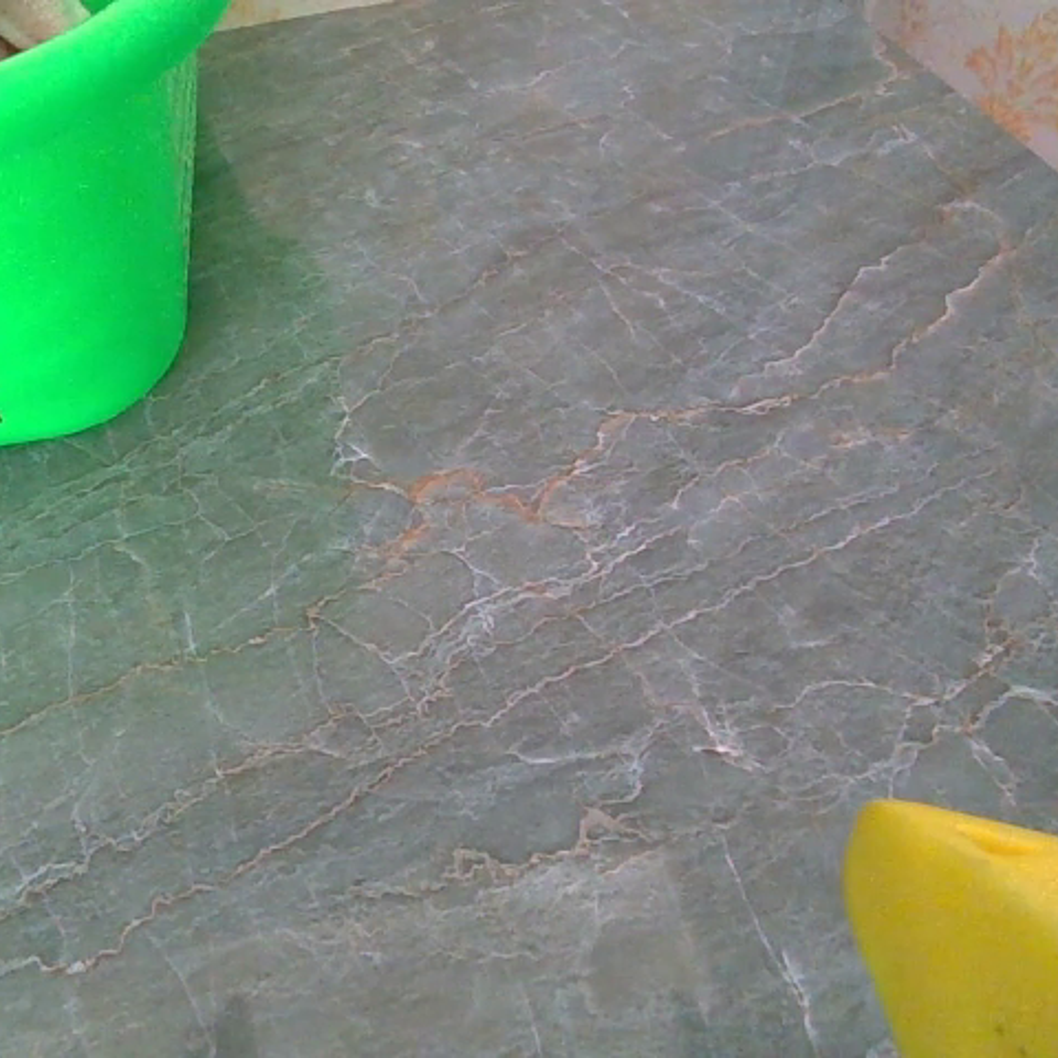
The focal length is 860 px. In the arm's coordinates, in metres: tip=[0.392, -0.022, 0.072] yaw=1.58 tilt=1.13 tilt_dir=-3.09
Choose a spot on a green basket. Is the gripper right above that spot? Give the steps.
Green basket: pixel (14, 192)
Where the gripper would land: (443, 961)
Error right in the picture ≈ -0.063 m
Error up in the picture ≈ 0.100 m
Picture right, in the arm's axes = (cos(yaw), sin(yaw)) = (cos(1.58), sin(1.58)) = (-0.009, 1.000)
Picture up, in the arm's axes = (-sin(yaw), cos(yaw)) = (-1.000, -0.009)
Move = error right * picture right + error up * picture up = -0.063 * (-0.009, 1.000) + 0.100 * (-1.000, -0.009) = (-0.099, -0.064) m
Target = tip + move = (0.392, -0.022) + (-0.099, -0.064) = (0.293, -0.086) m
Distance to move = sqrt((-0.099)^2 + (-0.064)^2) = 0.118 m
Lined up (within 0.02 m)? 0.118 >= 0.02, so no
